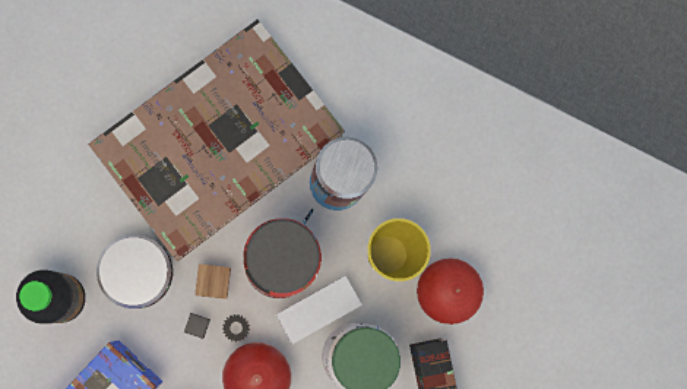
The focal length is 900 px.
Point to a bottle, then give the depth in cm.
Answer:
[50, 297], 91.2 cm

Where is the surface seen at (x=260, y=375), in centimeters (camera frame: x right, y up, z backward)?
(-9.0, -19.7, -96.8)

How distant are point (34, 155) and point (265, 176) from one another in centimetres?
27.7

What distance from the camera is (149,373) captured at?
0.996 metres

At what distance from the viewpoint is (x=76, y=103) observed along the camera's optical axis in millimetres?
1060

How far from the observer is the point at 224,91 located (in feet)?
3.443

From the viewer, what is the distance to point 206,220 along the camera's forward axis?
1028 mm

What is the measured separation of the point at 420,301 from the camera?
3.375ft

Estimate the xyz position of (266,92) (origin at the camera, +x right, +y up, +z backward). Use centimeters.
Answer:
(-9.0, 11.9, -105.4)

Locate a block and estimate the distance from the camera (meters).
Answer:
[319,309], 1.031 meters

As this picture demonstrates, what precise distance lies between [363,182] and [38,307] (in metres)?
0.363

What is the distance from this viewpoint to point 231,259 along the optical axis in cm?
105.4

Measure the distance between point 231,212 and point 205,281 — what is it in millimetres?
85

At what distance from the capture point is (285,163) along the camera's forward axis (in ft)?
3.430

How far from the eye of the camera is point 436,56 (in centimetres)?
111.0
